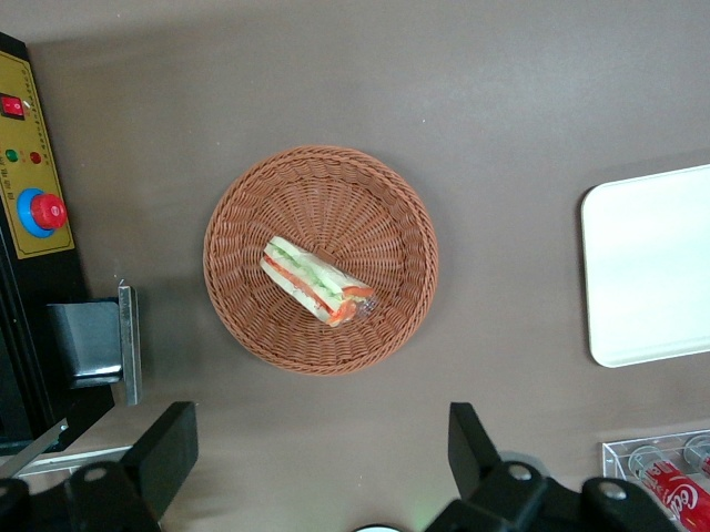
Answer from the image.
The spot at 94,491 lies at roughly 9.8 cm from the camera.
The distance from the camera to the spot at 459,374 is 63.3 cm.
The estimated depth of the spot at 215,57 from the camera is 53.4 cm.
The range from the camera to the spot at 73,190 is 56.8 cm.
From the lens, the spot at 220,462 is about 66.5 cm away.
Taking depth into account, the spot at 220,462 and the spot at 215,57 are 58.2 cm apart.
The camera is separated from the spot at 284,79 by 54.0 cm.
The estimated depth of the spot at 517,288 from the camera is 60.3 cm.
